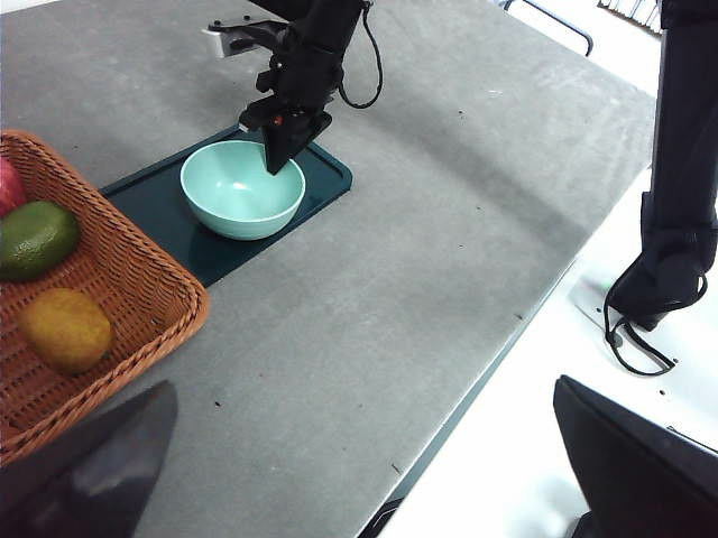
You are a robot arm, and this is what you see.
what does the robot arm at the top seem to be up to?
handling the bowl on the tray

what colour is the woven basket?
orange-brown

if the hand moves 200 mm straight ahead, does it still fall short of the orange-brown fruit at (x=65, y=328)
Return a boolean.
True

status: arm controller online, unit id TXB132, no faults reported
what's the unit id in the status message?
the unit id is TXB132.

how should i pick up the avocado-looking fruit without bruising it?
grip it gently, don't squeeze

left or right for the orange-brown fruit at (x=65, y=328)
I'd say left.

